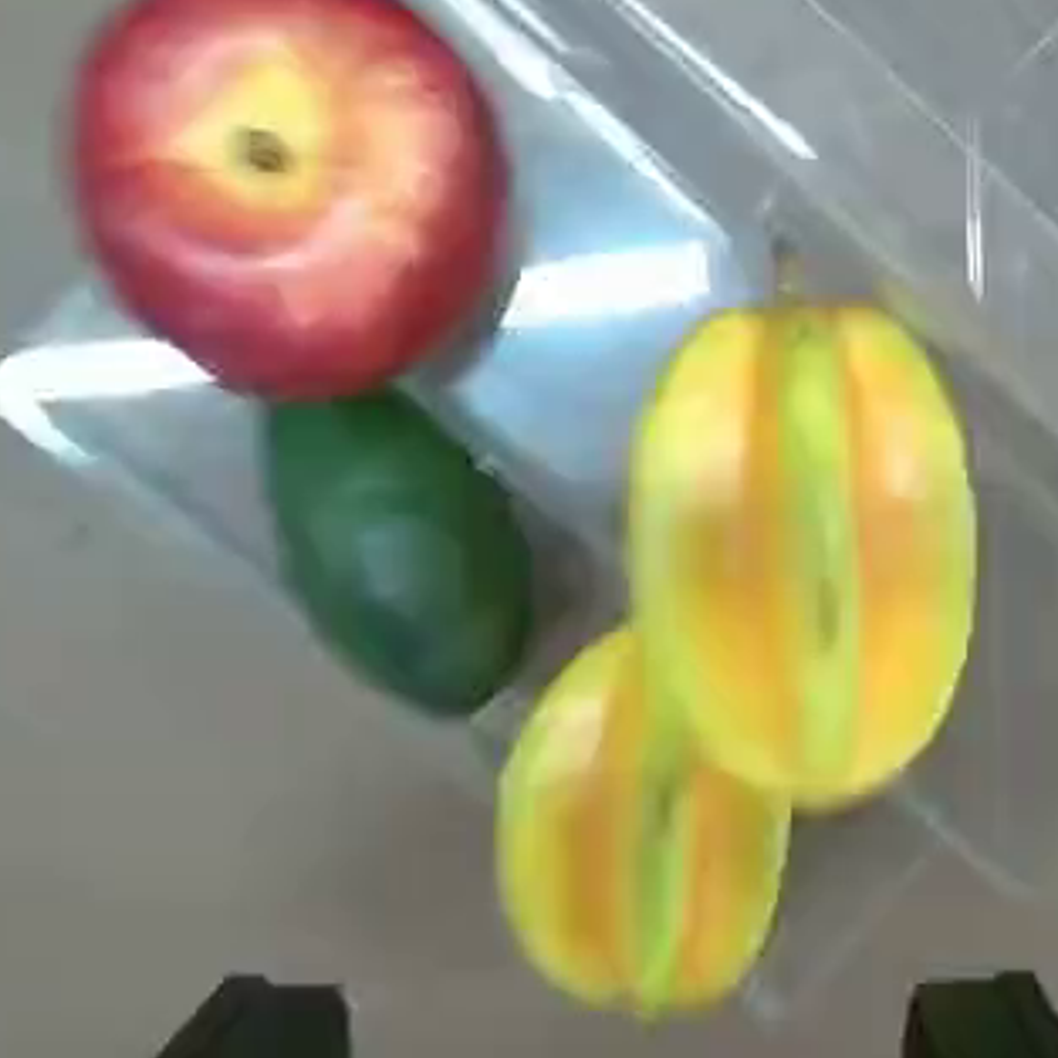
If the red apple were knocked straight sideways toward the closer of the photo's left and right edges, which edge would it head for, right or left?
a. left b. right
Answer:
a
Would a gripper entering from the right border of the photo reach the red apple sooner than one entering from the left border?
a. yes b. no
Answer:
b
